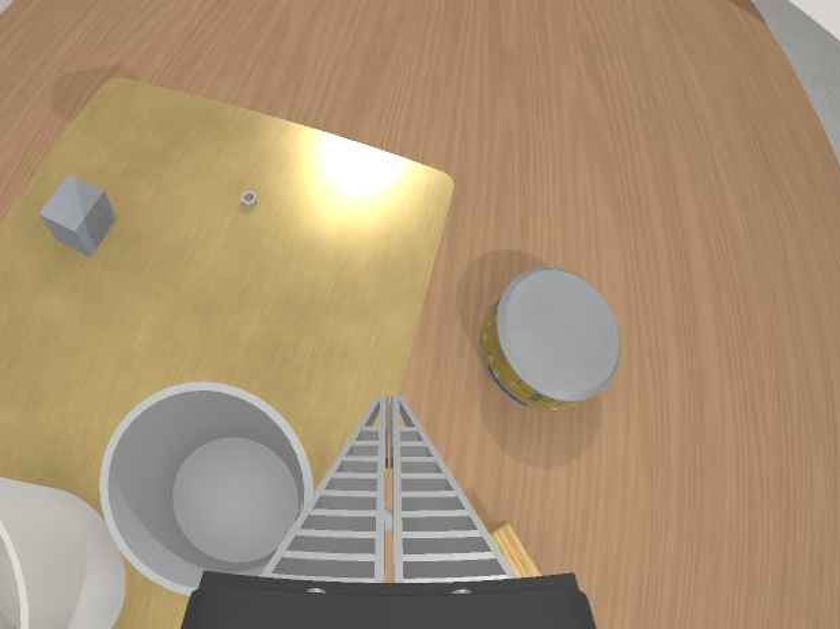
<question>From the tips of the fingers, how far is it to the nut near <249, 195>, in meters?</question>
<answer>0.186 m.</answer>
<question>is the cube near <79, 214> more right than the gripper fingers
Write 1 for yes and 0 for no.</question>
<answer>0</answer>
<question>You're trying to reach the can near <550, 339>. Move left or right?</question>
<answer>Right.</answer>
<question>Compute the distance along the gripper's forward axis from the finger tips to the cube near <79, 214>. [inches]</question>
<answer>3.8 in.</answer>
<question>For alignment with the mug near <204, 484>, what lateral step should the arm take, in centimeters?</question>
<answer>Left 9.6 cm.</answer>
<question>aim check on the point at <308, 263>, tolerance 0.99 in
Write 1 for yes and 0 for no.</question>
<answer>0</answer>
